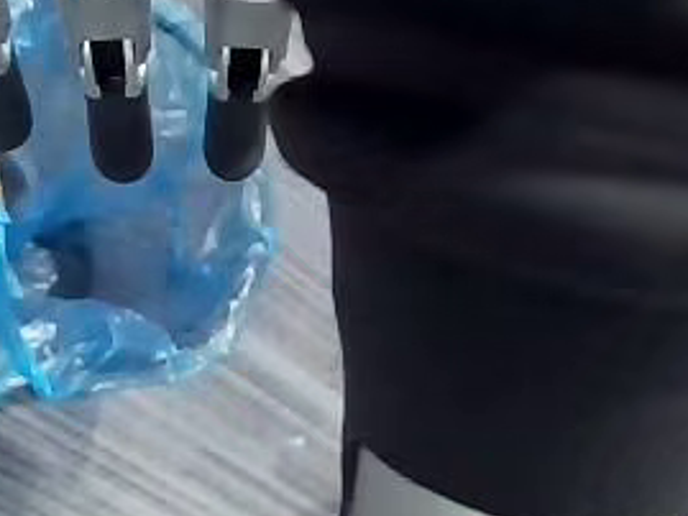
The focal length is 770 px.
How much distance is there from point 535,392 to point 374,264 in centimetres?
1.8

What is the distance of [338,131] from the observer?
0.230 ft

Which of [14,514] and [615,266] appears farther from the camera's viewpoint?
[14,514]

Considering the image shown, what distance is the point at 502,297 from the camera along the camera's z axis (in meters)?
0.064

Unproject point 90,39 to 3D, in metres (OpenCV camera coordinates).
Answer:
(-0.048, -0.041, 0.142)

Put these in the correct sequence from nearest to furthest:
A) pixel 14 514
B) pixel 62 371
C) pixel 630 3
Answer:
pixel 630 3 < pixel 62 371 < pixel 14 514

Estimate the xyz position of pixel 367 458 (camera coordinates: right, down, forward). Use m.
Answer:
(0.002, 0.021, 0.080)

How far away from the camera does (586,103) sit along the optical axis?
0.061 m

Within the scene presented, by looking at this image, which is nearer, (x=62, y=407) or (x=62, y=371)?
(x=62, y=371)

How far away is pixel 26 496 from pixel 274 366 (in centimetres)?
24.9

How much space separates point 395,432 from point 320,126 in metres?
0.030

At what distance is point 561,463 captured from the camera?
69mm

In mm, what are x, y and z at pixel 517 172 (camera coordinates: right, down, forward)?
(13, -7, 63)

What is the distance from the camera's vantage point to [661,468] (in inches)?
2.77

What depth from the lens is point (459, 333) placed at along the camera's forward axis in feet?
0.218

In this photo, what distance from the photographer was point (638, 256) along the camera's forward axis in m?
0.062

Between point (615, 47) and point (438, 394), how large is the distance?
0.032 meters

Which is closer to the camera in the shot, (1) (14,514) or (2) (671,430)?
(2) (671,430)

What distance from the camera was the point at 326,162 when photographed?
0.237 ft

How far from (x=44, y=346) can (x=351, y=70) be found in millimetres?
306

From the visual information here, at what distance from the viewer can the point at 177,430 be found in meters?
0.658

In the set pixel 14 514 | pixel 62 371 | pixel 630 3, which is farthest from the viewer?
pixel 14 514
